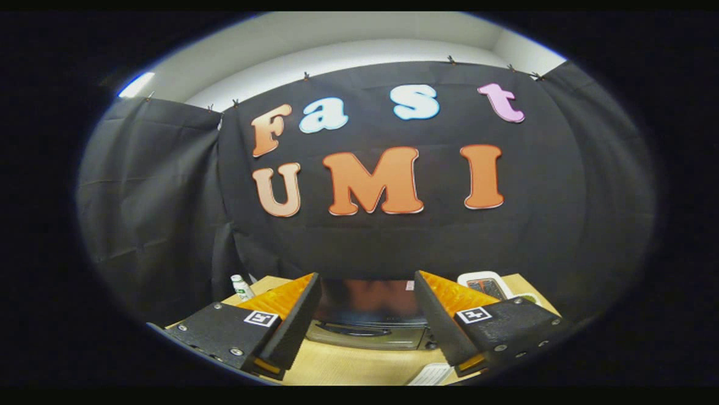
Tell me the distance from the viewpoint to pixel x=390, y=243.

78.7 centimeters.

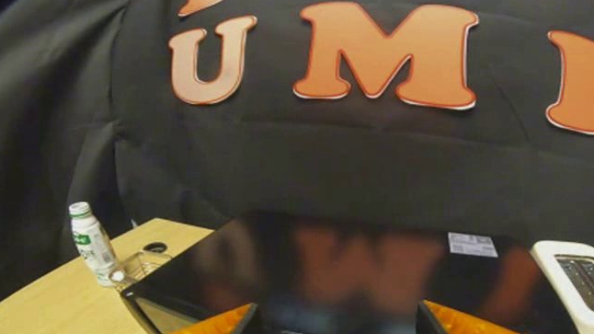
Tell me the distance from the viewpoint to pixel x=567, y=149.

45.0 centimeters.

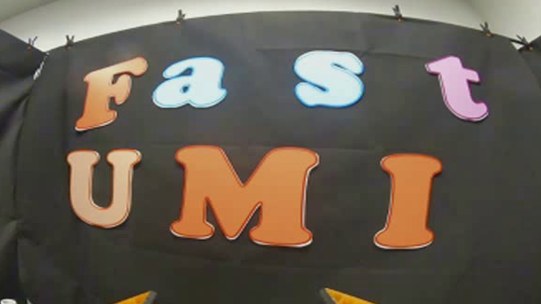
Tell me the distance from the viewpoint to pixel x=48, y=216.

86.8 centimeters.

